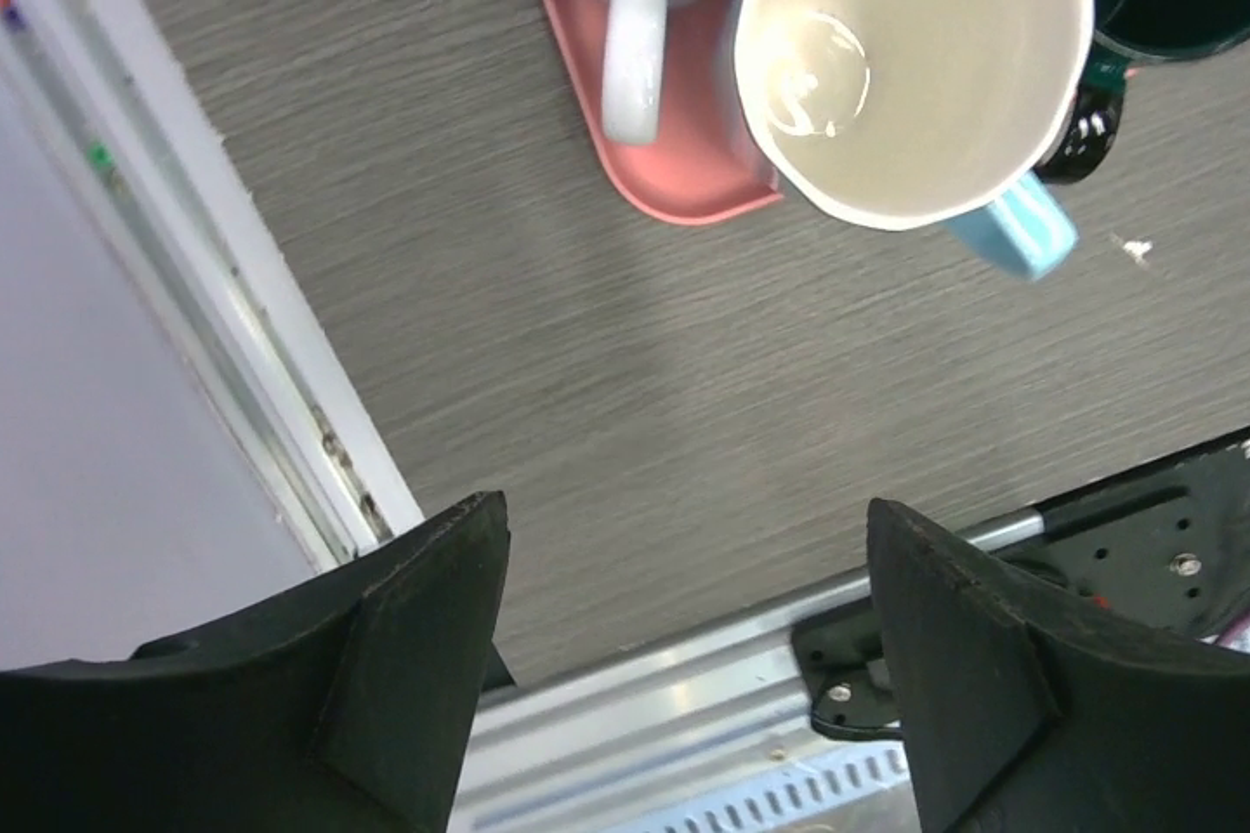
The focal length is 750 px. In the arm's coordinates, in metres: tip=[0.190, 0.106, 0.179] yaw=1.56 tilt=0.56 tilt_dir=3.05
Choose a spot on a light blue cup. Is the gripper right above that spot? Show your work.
Light blue cup: at (894, 96)
Where the gripper would land: (668, 341)
Offset right in the image: about 0.075 m
Offset up in the image: about 0.090 m
Image right, in the arm's axes = (cos(yaw), sin(yaw)) = (cos(1.56), sin(1.56)) = (0.011, 1.000)
Image up, in the arm's axes = (-sin(yaw), cos(yaw)) = (-1.000, 0.011)
Move = offset right * image right + offset up * image up = 0.075 * (0.011, 1.000) + 0.090 * (-1.000, 0.011) = (-0.089, 0.076) m
Target = tip + move = (0.190, 0.106) + (-0.089, 0.076) = (0.101, 0.182) m
Distance to move = sqrt((-0.089)^2 + 0.076^2) = 0.117 m
Lined up (within 0.02 m)? 0.117 >= 0.02, so no
